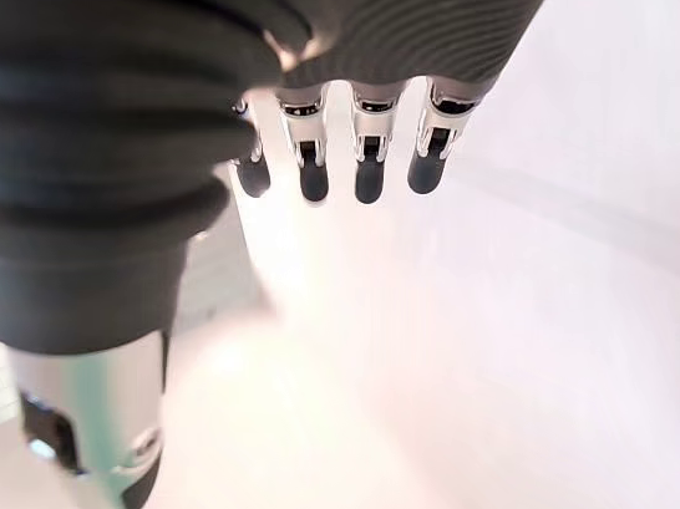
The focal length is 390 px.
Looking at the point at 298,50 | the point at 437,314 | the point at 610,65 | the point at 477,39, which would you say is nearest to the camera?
the point at 298,50

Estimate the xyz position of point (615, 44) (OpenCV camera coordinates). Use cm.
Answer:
(35.1, -26.6, 52.2)

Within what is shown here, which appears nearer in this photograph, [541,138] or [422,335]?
[541,138]

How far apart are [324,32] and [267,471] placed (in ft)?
3.011

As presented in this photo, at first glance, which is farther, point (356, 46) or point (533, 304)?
point (533, 304)

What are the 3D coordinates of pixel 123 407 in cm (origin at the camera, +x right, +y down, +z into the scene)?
(-3.2, 2.3, 5.6)

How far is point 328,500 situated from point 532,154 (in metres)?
0.771

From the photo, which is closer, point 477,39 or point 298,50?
point 298,50

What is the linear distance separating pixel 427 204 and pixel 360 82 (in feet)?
1.981

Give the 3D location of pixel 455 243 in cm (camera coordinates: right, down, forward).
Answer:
(20.7, -1.9, 70.8)

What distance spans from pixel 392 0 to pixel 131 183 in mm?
79

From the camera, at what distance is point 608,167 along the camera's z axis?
0.563m

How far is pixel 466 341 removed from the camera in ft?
2.514

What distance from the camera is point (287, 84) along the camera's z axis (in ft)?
0.359

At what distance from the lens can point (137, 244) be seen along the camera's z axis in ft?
0.163

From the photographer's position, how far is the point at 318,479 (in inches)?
32.16

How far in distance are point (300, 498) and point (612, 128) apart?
86.5 cm

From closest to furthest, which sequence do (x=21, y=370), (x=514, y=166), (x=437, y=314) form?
1. (x=21, y=370)
2. (x=514, y=166)
3. (x=437, y=314)

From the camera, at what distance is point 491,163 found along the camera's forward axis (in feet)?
2.096

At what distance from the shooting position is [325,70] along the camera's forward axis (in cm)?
10.7

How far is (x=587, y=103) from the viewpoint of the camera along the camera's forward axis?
0.556m

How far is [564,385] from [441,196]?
1.329 ft

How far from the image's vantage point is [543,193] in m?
0.613
